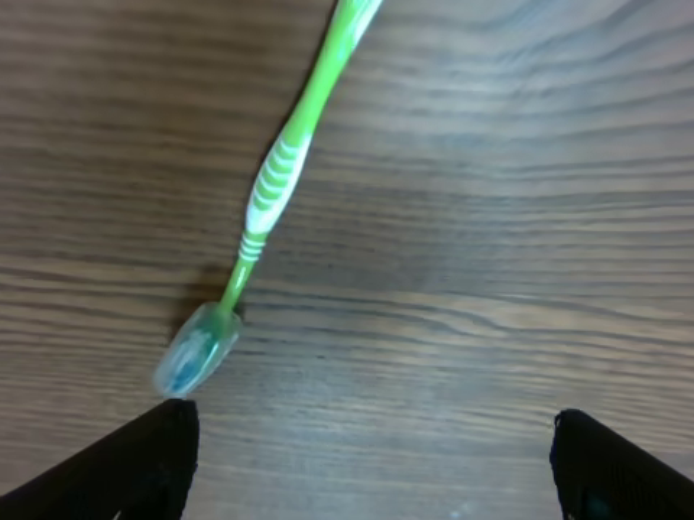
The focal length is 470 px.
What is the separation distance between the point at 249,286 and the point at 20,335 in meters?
0.096

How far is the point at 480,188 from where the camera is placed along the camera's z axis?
0.171m

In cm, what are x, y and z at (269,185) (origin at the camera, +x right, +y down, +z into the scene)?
(-2.6, -2.5, 16.1)

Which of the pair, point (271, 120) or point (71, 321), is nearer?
point (271, 120)

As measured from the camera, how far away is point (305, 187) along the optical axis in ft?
0.566

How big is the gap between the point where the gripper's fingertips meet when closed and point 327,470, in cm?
13.7

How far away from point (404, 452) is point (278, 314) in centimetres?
8.8

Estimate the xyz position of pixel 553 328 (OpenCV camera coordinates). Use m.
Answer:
(0.086, 0.029, 0.190)

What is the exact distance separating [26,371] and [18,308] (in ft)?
0.096

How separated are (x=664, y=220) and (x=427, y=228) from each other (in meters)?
0.092

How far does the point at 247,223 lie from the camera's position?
6.69 inches

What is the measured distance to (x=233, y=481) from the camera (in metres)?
0.219

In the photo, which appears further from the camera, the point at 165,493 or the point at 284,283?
the point at 284,283

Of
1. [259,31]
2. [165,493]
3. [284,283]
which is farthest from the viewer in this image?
[284,283]

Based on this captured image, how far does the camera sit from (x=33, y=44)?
159 millimetres

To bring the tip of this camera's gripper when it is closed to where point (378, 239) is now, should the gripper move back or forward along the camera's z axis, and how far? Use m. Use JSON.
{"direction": "forward", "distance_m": 0.083}

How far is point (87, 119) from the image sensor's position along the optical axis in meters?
0.166

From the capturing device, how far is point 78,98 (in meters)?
0.164

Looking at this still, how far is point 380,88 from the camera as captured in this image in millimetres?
160

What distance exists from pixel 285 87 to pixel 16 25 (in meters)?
0.088

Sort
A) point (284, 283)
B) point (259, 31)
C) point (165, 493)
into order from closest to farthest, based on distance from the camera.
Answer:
point (165, 493), point (259, 31), point (284, 283)

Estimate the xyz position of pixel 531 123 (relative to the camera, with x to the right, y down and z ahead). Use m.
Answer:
(0.065, -0.048, 0.163)

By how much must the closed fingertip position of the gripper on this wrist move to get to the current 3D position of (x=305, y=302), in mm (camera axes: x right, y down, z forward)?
(-20, -17, 93)

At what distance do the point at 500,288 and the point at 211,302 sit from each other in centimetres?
11.3

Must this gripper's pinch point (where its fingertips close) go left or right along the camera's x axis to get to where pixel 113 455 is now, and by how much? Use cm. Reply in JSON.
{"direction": "left", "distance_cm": 3.8}

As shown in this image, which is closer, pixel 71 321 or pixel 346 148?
pixel 346 148

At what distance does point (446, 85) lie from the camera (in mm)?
159
